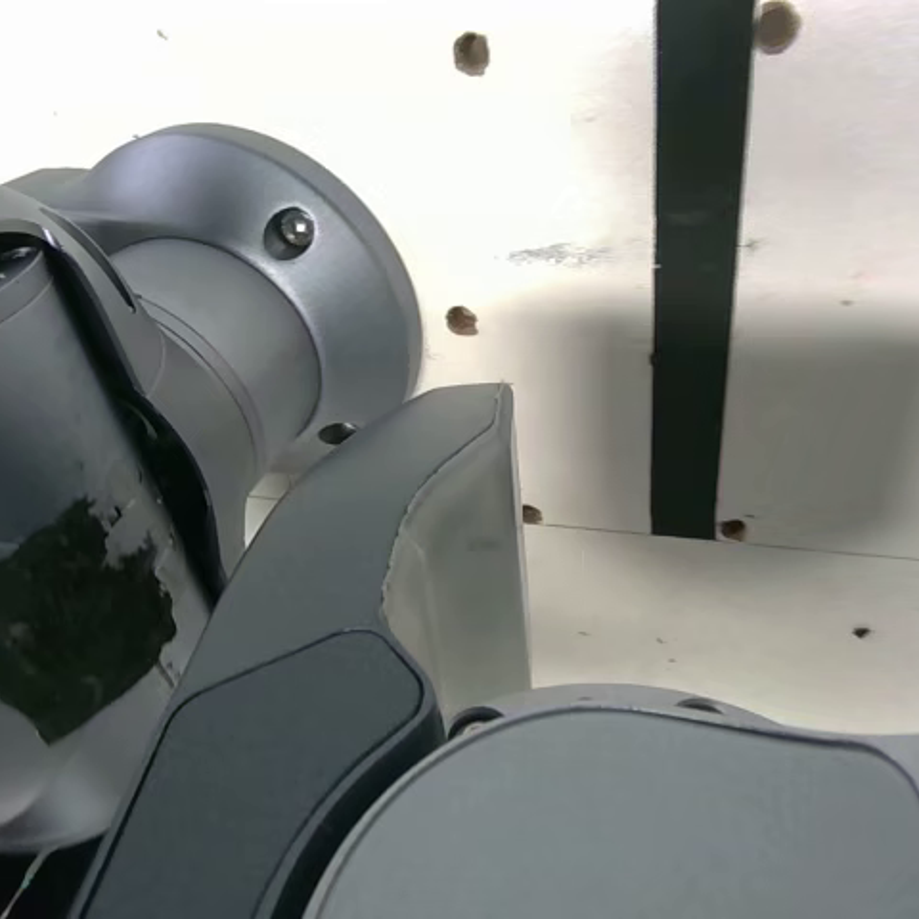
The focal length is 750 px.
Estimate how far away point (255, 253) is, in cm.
18.5
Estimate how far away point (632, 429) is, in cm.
21.8
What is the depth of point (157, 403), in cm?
14.6
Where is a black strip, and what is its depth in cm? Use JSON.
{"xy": [703, 267], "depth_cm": 18.4}
